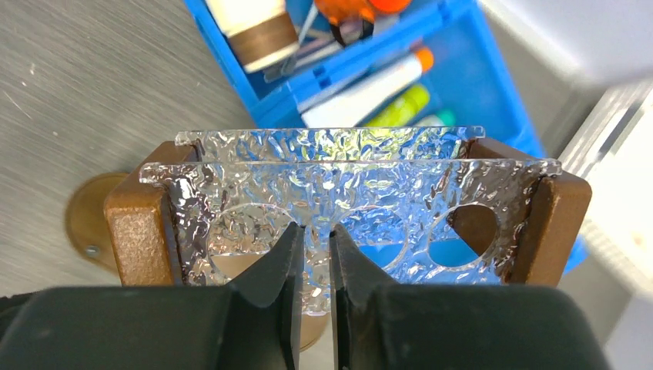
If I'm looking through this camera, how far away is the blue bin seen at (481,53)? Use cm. 34.3 cm
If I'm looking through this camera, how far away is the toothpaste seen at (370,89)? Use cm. 37.5 cm
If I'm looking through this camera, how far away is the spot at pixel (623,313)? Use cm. 53.8 cm
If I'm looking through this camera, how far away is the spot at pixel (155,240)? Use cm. 11.9 cm
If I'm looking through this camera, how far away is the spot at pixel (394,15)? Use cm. 32.7 cm
